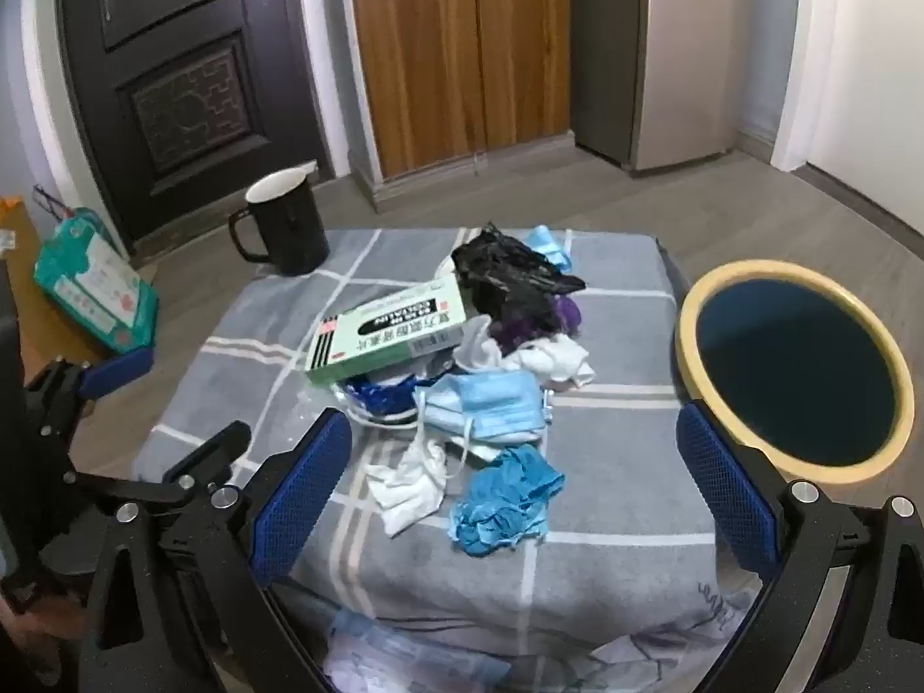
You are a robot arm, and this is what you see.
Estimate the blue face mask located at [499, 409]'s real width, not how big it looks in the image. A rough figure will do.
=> About 5 centimeters.
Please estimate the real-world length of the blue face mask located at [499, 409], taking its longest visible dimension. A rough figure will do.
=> About 8 centimeters.
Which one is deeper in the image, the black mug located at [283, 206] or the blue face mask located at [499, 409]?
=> The black mug.
